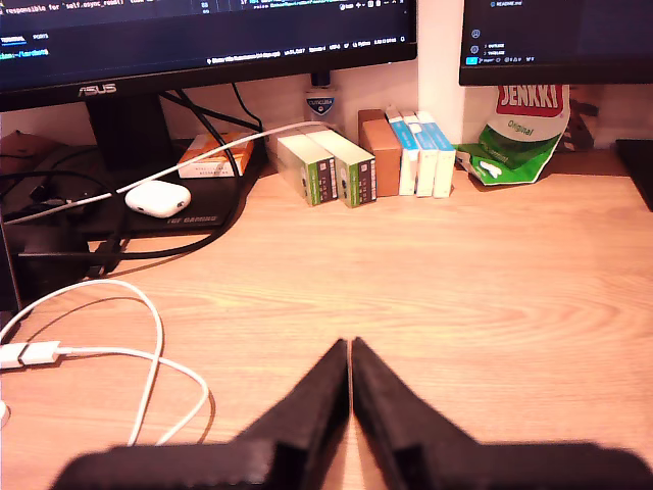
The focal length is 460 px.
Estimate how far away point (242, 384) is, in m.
0.287
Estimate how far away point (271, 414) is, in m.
0.090
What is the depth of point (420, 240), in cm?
41.8
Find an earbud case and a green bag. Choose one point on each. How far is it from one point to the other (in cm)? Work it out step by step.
Earbud case: pixel (158, 197), depth ≈ 46.0 cm
Green bag: pixel (515, 138), depth ≈ 53.7 cm
Gap across the image ≈ 39.2 cm
Depth gap = 53.7 − 46.0 = 7.7 cm
Straight-line distance = √(gap across the image² + depth gap²) = √(39.2² + 7.7²) = 39.9 cm
